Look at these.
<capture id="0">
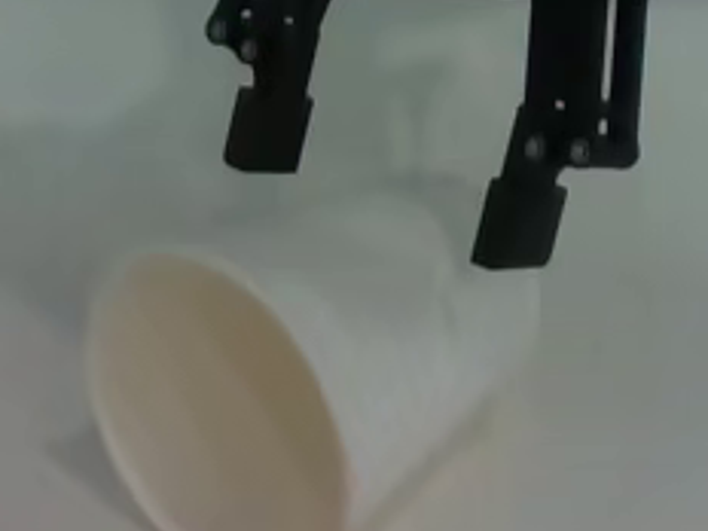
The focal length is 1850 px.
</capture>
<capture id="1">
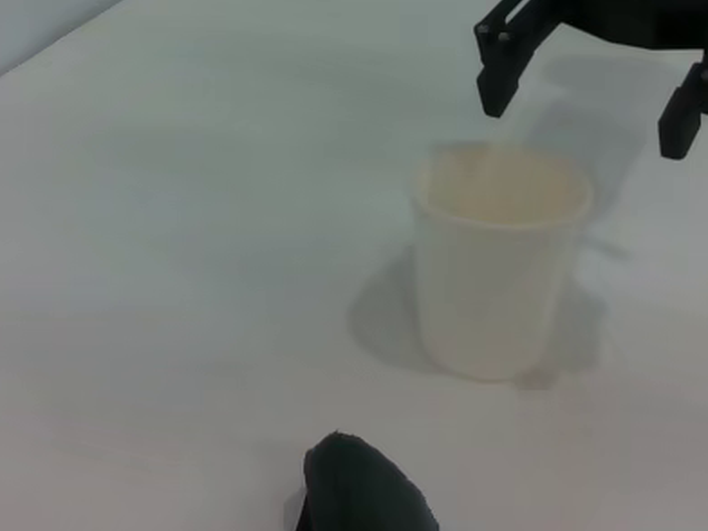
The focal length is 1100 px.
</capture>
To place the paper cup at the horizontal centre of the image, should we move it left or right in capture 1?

left

